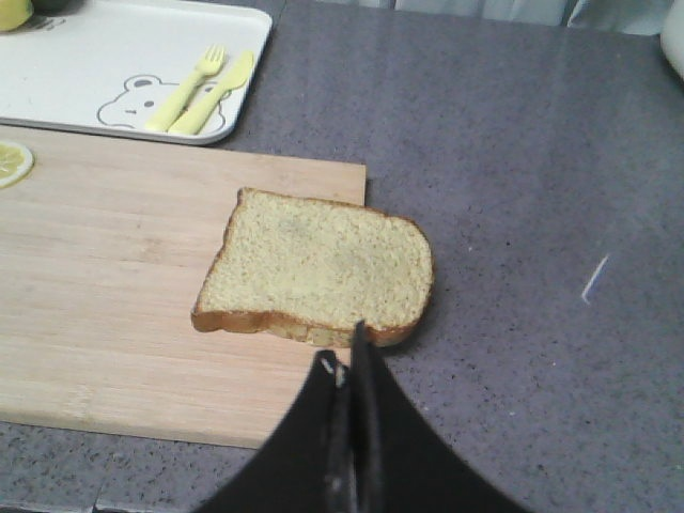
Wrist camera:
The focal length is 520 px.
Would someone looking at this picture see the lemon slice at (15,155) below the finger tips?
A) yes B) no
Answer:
B) no
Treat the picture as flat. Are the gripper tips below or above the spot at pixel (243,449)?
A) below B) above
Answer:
B) above
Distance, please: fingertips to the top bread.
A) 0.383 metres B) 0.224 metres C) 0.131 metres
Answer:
B) 0.224 metres
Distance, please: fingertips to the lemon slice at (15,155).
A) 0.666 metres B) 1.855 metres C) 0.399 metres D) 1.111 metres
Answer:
C) 0.399 metres
